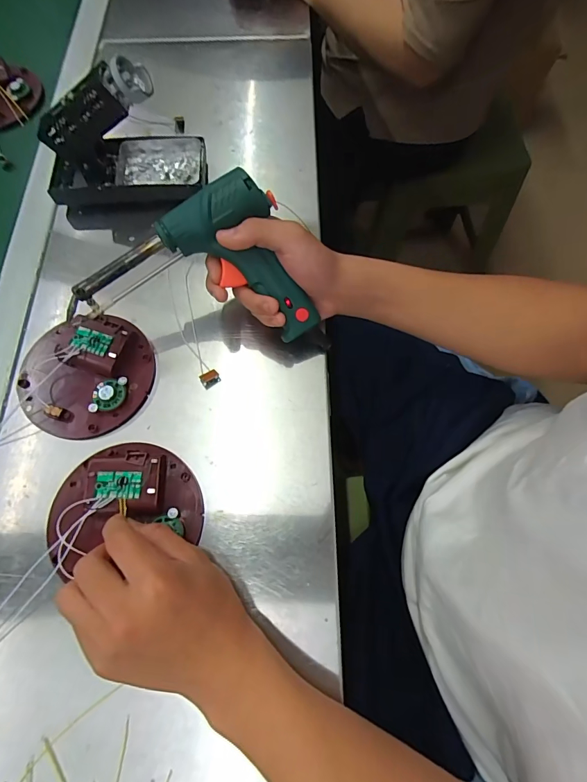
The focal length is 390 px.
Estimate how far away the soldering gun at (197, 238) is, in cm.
33.3
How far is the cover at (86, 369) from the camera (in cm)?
35.6
